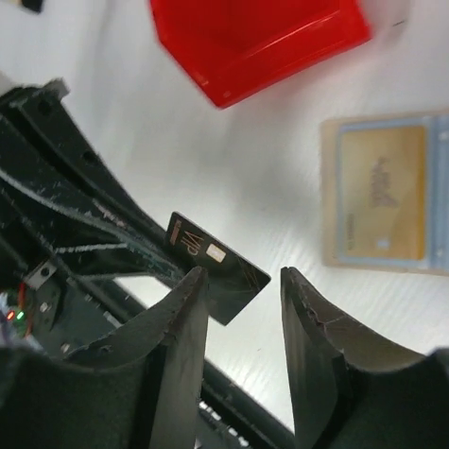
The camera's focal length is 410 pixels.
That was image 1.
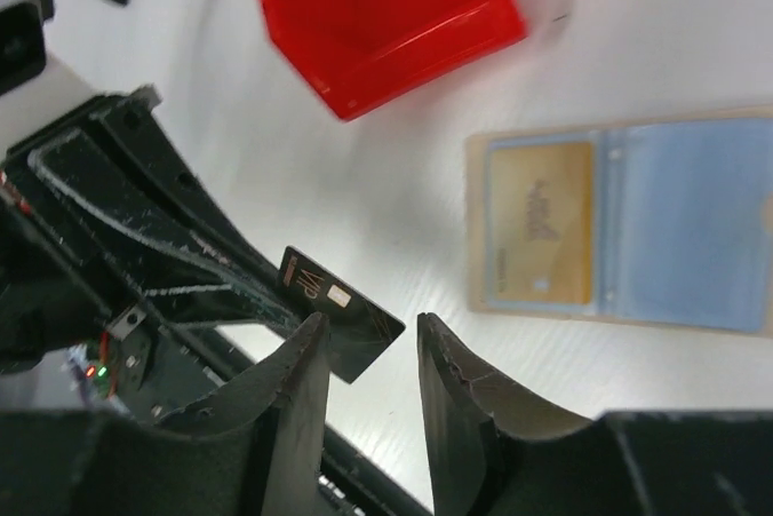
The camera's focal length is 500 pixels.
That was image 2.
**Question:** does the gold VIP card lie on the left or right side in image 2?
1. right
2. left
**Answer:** 1

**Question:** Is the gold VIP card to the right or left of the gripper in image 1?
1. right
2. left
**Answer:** 1

